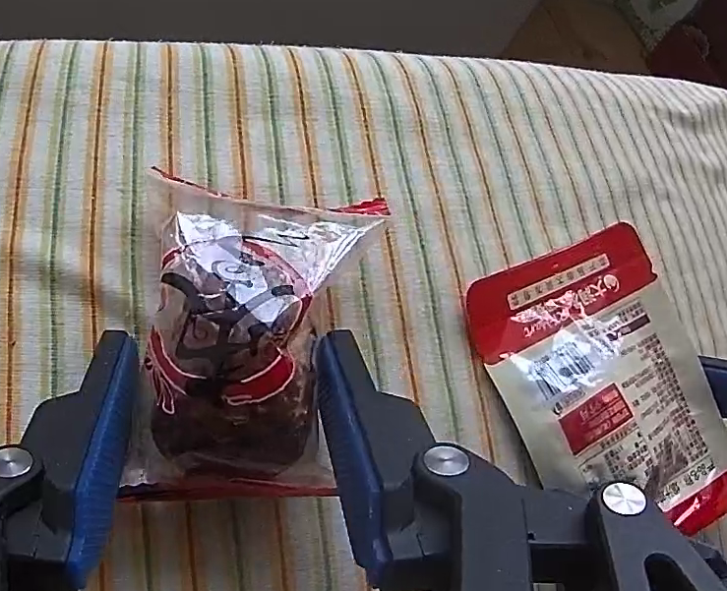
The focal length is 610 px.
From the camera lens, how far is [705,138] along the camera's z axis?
0.834 ft

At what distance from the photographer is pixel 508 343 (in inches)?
6.25

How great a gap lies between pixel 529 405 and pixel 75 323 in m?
0.112

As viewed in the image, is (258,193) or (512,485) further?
(258,193)

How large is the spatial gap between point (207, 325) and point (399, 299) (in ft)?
0.218

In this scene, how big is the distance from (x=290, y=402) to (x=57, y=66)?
0.372ft

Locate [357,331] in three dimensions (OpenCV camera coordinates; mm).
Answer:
(-1, 9, 148)

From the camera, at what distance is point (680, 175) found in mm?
232

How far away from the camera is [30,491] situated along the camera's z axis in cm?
7.0

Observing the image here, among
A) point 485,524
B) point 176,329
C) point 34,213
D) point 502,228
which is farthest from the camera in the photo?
point 502,228

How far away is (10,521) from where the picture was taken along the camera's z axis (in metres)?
0.066

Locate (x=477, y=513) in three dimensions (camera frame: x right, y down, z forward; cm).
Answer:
(1.6, 2.9, 7.5)

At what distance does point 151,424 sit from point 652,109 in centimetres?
24.4

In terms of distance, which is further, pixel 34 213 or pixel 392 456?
pixel 34 213

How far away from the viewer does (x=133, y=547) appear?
110 millimetres

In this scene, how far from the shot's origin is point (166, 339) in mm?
101

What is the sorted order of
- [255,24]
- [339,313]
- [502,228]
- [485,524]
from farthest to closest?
[255,24], [502,228], [339,313], [485,524]

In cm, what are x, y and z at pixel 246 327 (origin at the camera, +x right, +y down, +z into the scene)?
(-2.0, 0.6, 10.1)

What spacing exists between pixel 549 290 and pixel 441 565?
0.106 m

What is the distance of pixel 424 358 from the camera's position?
0.152 meters

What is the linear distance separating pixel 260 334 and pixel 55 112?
0.088 metres

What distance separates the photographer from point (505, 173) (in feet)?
0.619

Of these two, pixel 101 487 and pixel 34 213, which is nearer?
pixel 101 487
